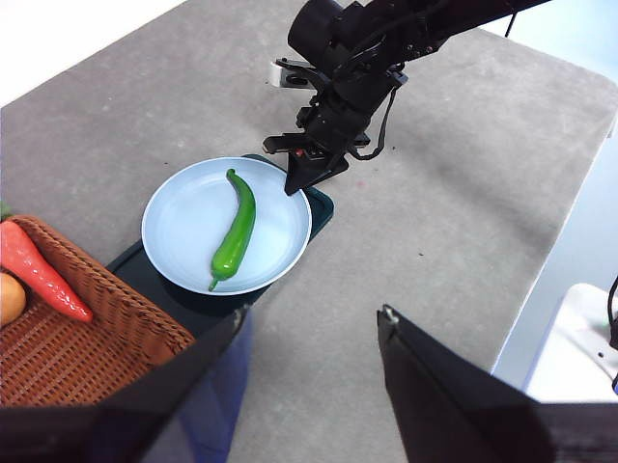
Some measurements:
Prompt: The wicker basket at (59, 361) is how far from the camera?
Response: 44.8 cm

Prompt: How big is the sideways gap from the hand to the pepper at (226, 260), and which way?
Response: 10.3 cm to the left

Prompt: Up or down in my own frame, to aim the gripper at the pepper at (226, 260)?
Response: down

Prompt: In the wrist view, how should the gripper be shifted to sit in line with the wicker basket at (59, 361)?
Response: 26.1 cm to the left and 20.8 cm down

